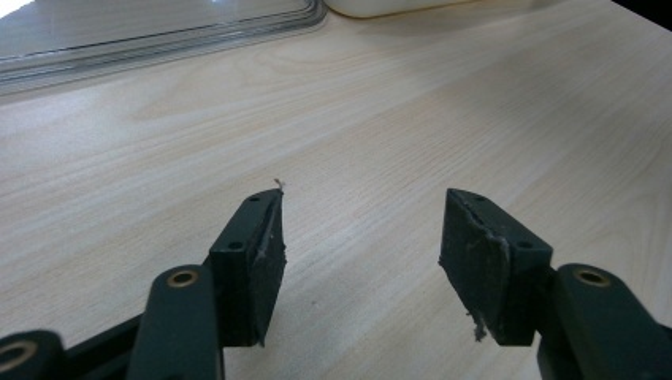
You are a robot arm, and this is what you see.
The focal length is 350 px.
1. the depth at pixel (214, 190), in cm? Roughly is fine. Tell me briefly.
Roughly 14 cm.
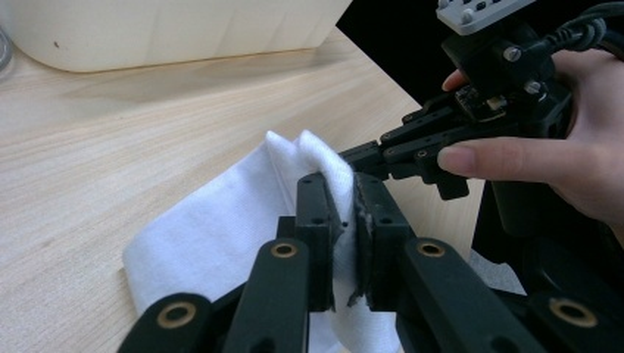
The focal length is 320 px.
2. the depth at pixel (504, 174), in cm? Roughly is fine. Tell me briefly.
Roughly 16 cm.
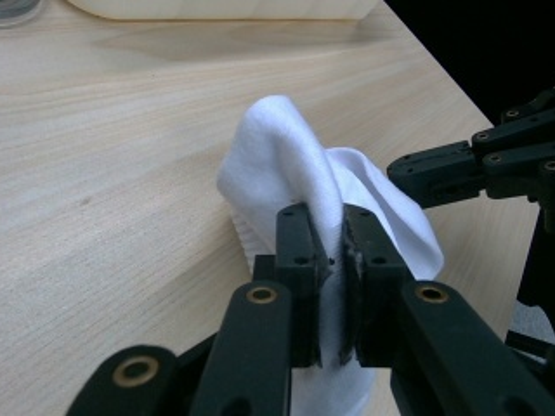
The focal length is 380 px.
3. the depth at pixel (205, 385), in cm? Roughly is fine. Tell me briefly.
Roughly 5 cm.
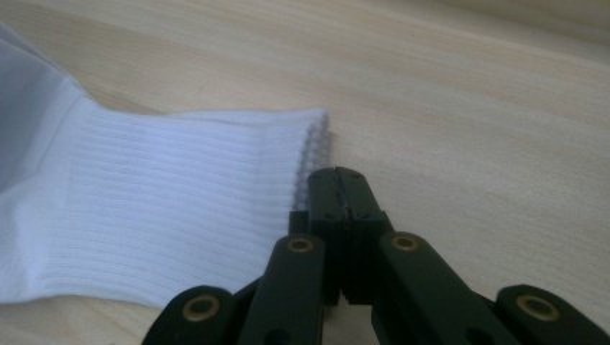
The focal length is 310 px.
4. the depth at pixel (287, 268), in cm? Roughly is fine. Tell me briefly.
Roughly 6 cm.
